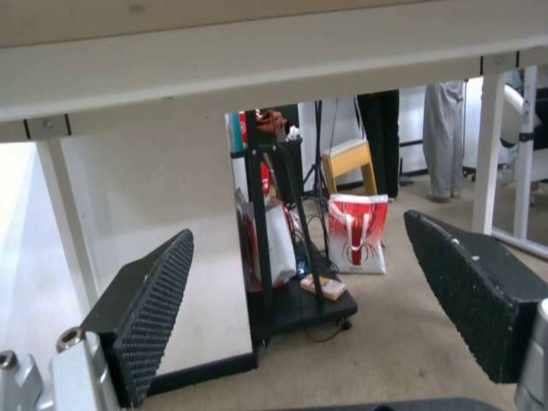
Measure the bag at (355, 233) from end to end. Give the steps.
Physical size ≈ 26.0 cm
Edge pixels: (328, 233), (382, 234)
Size in the image = sqrt((382 - 328)^2 + (234 - 233)^2) = 54 px
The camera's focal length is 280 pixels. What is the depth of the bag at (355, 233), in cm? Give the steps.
Distance = focal length * physical size / size in the image = 280 * 26.0 / 54 = 134.8 cm
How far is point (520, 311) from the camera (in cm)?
6.9
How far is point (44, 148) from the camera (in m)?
0.664
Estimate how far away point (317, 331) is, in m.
1.096
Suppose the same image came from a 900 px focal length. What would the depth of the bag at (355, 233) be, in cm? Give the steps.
Distance = focal length * physical size / size in the image = 900 * 26.0 / 54 = 433.3 cm
